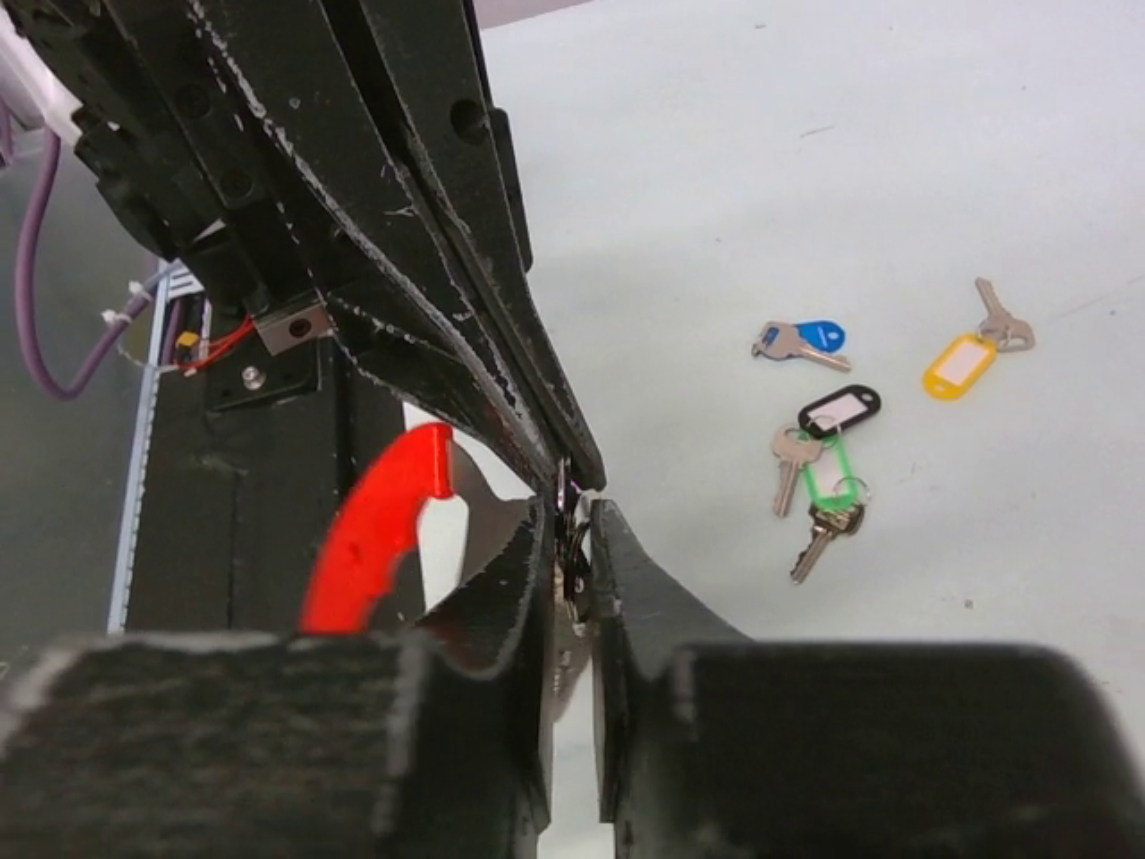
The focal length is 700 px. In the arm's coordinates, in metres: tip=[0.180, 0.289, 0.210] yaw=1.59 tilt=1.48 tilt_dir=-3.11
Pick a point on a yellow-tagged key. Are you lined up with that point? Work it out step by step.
Yellow-tagged key: pixel (972, 353)
Spot straight below the gripper: (635, 714)
Gap right in the image ≈ 0.190 m
Gap up in the image ≈ 0.175 m
Image right, in the arm's axes = (cos(yaw), sin(yaw)) = (cos(1.59), sin(1.59)) = (-0.019, 1.000)
Image up, in the arm's axes = (-sin(yaw), cos(yaw)) = (-1.000, -0.019)
Move = gap right * image right + gap up * image up = 0.190 * (-0.019, 1.000) + 0.175 * (-1.000, -0.019) = (-0.179, 0.187) m
Goal = tip + move = (0.180, 0.289) + (-0.179, 0.187) = (0.001, 0.476) m
Length of the move = sqrt((-0.179)^2 + 0.187^2) = 0.259 m
Lined up (within 0.02 m)? 0.259 >= 0.02, so no
